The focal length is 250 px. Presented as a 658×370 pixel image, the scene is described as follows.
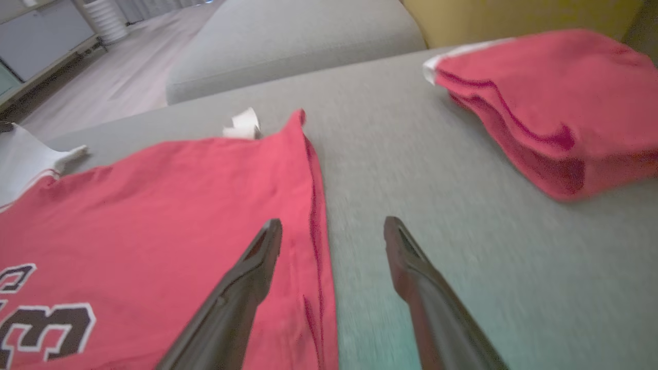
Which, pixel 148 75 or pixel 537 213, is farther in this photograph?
pixel 148 75

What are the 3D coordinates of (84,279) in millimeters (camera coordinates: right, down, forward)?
(-165, 50, 164)

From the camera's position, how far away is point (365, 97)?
0.248 metres

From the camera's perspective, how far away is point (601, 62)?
0.172 m

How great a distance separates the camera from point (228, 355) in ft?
0.198

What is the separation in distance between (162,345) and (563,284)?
203mm

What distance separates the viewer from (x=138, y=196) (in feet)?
0.661

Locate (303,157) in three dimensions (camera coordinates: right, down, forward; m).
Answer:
(-0.019, -0.034, 0.180)

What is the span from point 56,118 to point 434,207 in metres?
2.264

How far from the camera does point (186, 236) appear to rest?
0.169 meters

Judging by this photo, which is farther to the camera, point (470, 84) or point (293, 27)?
point (293, 27)

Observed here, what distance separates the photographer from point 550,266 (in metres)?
0.127

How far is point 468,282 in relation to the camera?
128mm

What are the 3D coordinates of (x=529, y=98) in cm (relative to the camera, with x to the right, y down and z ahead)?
(12.5, -6.7, 15.3)

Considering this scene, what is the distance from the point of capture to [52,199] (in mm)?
219

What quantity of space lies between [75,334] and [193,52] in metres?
0.582

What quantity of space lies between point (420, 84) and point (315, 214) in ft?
0.595

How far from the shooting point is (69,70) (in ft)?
7.155

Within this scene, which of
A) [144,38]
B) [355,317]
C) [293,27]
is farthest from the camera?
[144,38]

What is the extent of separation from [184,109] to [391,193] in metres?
0.289

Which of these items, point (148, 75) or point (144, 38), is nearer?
point (148, 75)

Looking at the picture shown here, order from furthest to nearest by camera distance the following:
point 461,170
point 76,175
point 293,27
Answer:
point 293,27 > point 76,175 > point 461,170

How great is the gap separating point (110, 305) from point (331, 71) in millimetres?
319
